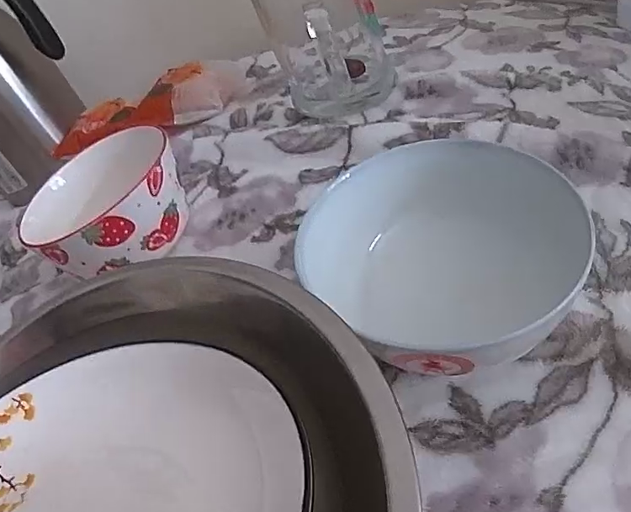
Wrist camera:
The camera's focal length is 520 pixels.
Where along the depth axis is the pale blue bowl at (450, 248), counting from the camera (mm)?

approx. 220 mm

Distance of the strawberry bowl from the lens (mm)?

approx. 267 mm

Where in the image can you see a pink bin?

I don't see a pink bin.

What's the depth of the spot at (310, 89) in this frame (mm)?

approx. 372 mm

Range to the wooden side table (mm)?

I can't tell, because I don't see any wooden side table.

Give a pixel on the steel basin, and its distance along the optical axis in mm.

(341, 376), 151 mm

